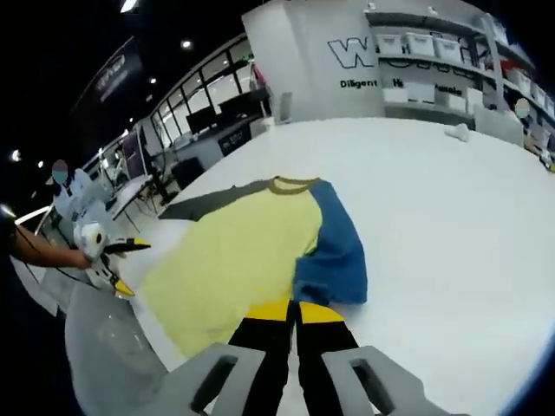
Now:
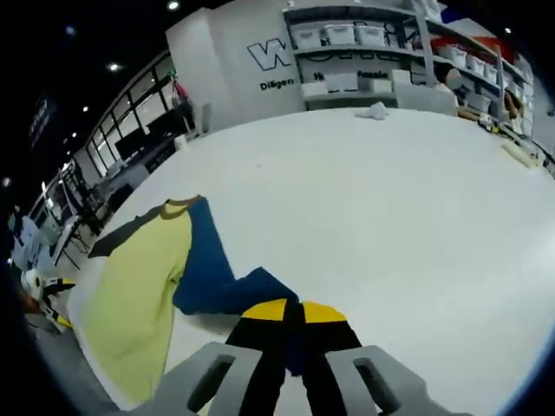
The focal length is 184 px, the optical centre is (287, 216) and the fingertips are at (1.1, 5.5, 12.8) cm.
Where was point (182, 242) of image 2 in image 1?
[309, 220]
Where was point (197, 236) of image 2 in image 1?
[328, 215]
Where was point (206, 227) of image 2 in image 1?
[337, 210]
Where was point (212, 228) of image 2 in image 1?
[342, 211]
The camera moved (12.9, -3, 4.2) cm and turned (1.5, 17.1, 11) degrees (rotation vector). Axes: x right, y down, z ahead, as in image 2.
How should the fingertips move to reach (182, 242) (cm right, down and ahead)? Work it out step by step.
In image 1: (309, 220)
Lens distortion: too large to triangulate
Depth by eye ≈ 28.6 cm
Right of the camera ≈ -18.7 cm
Down from the camera ≈ 4.6 cm
Offset = (right, down, depth) - fingertips = (-18.7, 4.6, 28.6) - (1.1, 5.5, 12.8) = (-19.8, -0.9, 15.8) cm
Between the fingers? no
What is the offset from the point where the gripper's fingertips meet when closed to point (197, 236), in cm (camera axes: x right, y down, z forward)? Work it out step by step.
In image 1: (328, 215)
Lens distortion: too large to triangulate
Depth by eye ≈ 28.5 cm
Right of the camera ≈ -15.4 cm
Down from the camera ≈ 3.3 cm
Offset = (right, down, depth) - fingertips = (-15.4, 3.3, 28.5) - (1.1, 5.5, 12.8) = (-16.5, -2.2, 15.7) cm
Between the fingers? no
